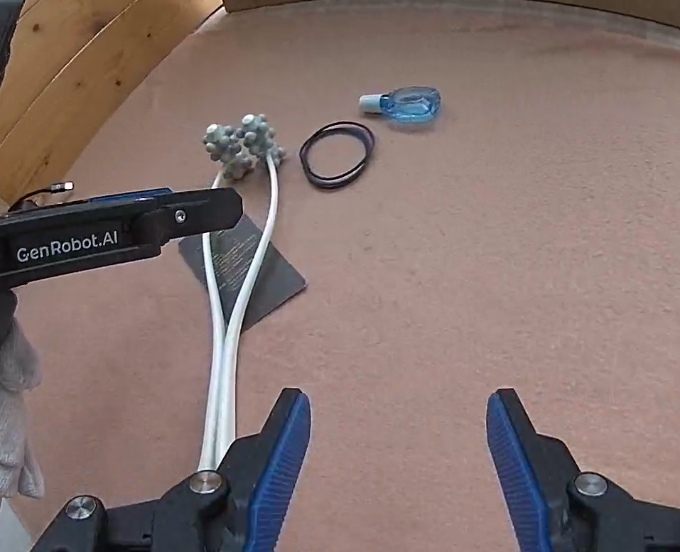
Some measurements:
The surface at (308, 358) appears at a camera distance of 0.21 metres.
The scene depth at the surface at (448, 381) is 0.18 metres.
Taking depth into account, the surface at (552, 368) and the surface at (635, 251) are 0.08 metres apart.
The camera is separated from the surface at (635, 251) by 0.18 metres.
The surface at (81, 304) and the surface at (646, 311) sit about 0.36 metres from each other.
The distance from the camera to the surface at (369, 515) is 0.16 metres.
Relative to the camera, the surface at (646, 311) sits at a depth of 0.16 metres.
